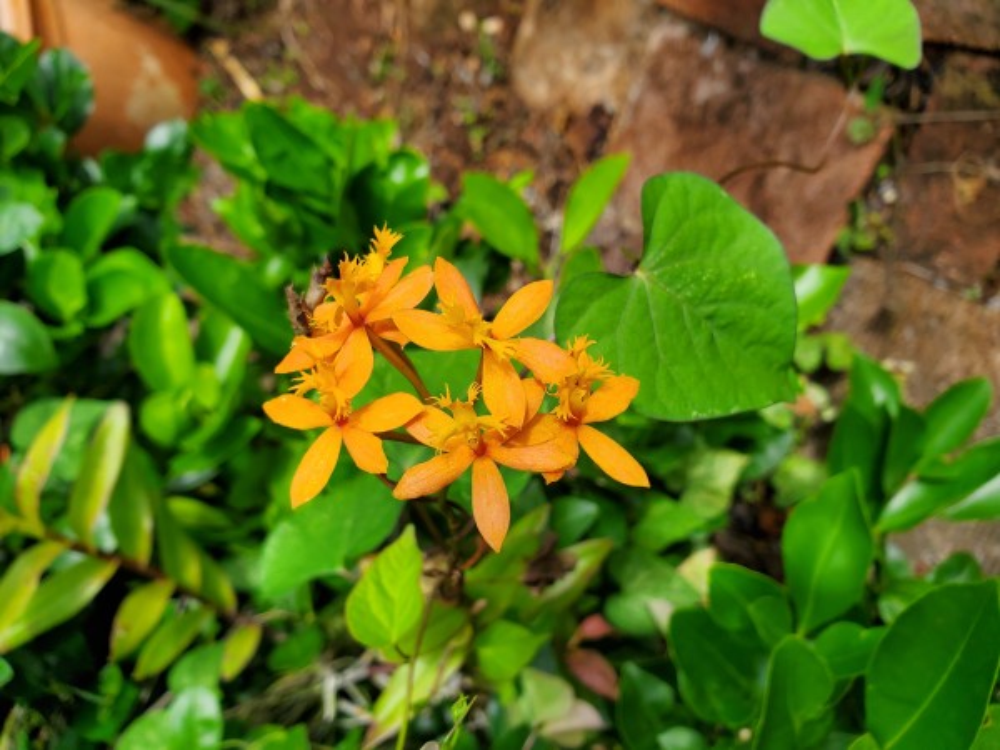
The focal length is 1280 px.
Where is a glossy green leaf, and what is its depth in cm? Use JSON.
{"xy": [694, 307], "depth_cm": 28.6}
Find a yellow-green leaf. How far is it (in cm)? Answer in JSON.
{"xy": [99, 470], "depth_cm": 34.6}
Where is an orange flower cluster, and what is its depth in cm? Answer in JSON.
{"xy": [447, 419], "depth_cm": 23.7}
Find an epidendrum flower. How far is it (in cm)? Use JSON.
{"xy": [480, 455], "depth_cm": 23.9}
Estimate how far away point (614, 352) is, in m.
0.277
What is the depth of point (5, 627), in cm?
33.4
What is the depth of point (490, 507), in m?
0.236
